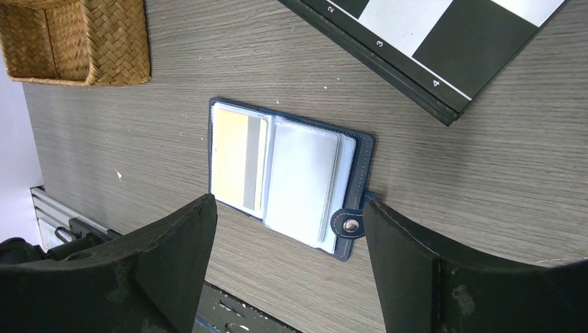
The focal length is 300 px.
The surface at (x=131, y=100) and the surface at (x=421, y=279): which one is nearer to the camera?
a: the surface at (x=131, y=100)
b: the surface at (x=421, y=279)
b

What's the depth to the surface at (x=203, y=252)?
a: 12.7 cm
b: 6.8 cm
a

How far is the surface at (x=287, y=184) away from the surface at (x=203, y=252)?
a: 6.4 cm
b: 12.3 cm
b

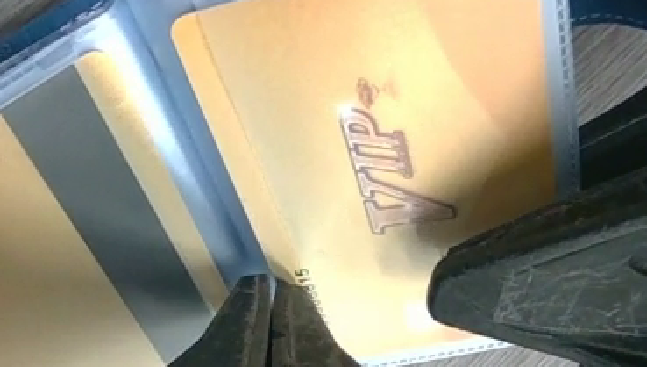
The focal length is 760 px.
What's the depth to the surface at (x=270, y=267)?
a: 9.8 cm
b: 14.5 cm
c: 21.5 cm
d: 32.0 cm
b

How far is the surface at (x=588, y=253) away from the surface at (x=121, y=338)?
a: 4.5 cm
b: 8.1 cm
b

